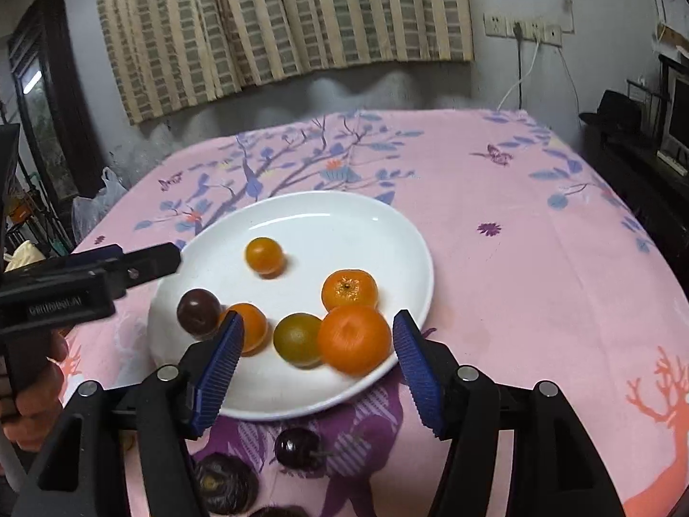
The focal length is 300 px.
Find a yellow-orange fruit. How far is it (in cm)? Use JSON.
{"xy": [263, 256], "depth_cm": 26.8}
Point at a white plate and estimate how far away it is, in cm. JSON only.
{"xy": [393, 241], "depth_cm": 26.8}
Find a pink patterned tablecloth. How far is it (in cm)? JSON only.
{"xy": [532, 260], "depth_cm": 22.7}
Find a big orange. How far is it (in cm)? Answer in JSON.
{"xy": [354, 339], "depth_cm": 17.3}
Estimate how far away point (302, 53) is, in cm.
85.7
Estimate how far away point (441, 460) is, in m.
0.132
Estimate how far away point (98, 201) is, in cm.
103.5
